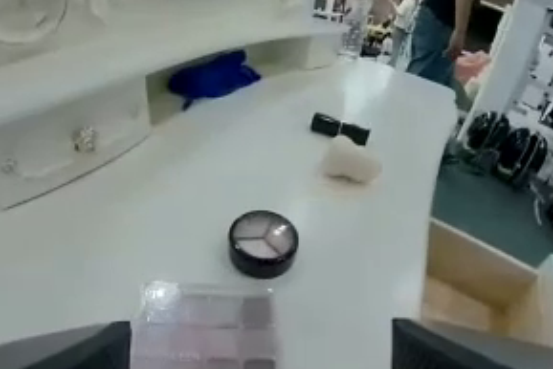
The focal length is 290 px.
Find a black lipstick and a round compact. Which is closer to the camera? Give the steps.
Black lipstick: pixel (339, 127), depth ≈ 34.8 cm
Round compact: pixel (261, 243), depth ≈ 19.2 cm
Compare the depths: 19.2 < 34.8
Closer to the camera: round compact
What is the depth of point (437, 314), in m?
0.319
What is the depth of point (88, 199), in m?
0.226
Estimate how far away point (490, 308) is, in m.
0.329
